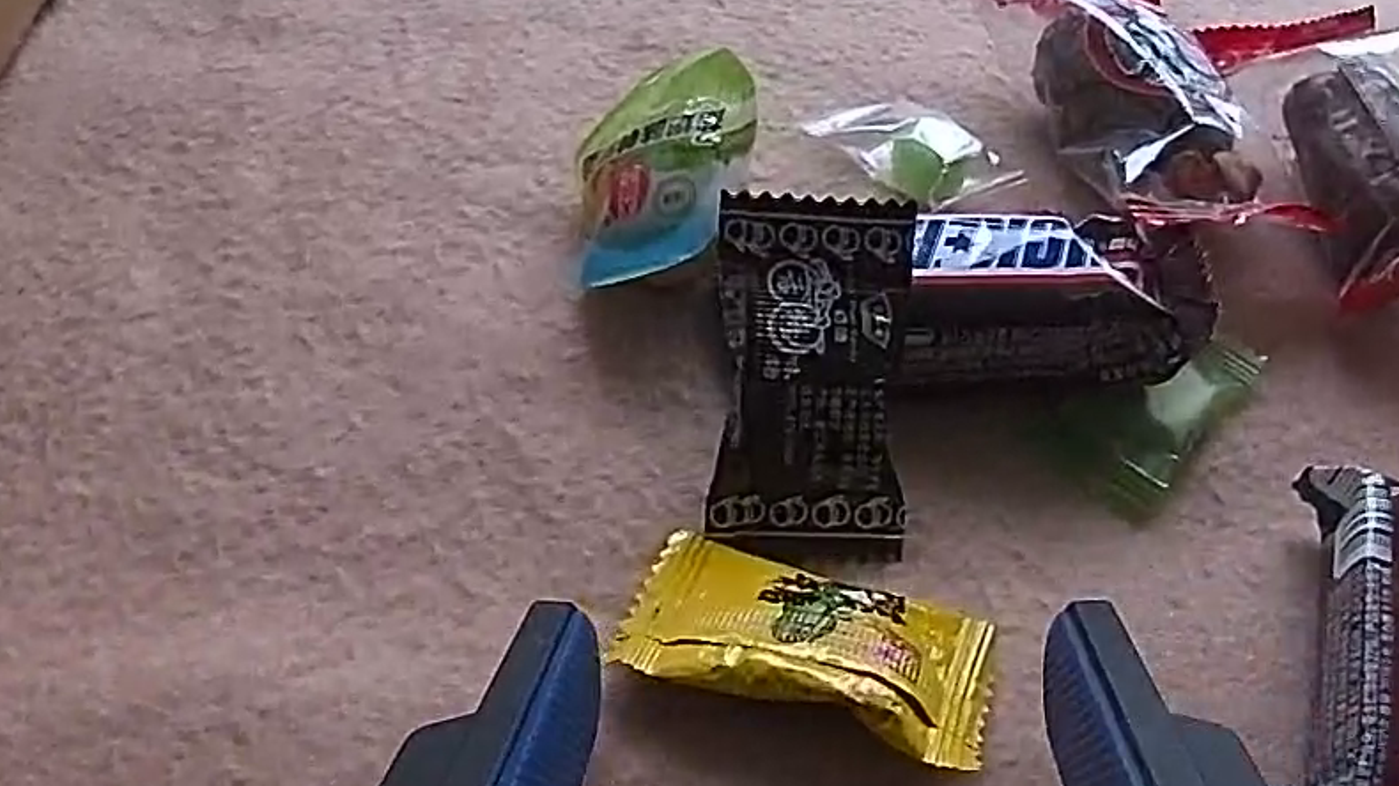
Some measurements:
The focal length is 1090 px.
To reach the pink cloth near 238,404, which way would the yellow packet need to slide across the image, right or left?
left
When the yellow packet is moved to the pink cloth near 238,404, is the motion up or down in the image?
up
